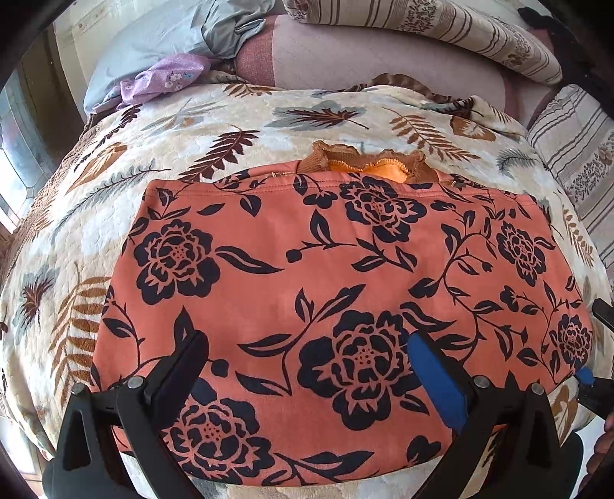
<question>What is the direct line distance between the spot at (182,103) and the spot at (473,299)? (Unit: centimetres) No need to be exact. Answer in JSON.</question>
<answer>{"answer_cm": 58}</answer>
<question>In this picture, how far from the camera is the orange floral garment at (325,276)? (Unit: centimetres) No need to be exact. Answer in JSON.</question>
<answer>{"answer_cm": 16}</answer>
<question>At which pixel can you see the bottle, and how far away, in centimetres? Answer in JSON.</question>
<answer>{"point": null, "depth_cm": null}</answer>
